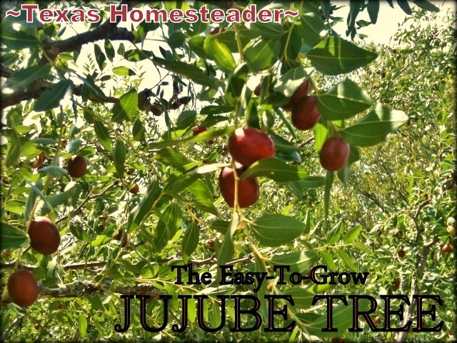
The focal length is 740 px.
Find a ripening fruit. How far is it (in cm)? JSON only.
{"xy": [250, 146], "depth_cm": 43.1}
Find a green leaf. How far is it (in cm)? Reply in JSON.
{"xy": [338, 56], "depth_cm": 46.7}
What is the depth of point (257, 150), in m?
0.432
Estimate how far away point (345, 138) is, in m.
0.462
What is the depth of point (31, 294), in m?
0.526
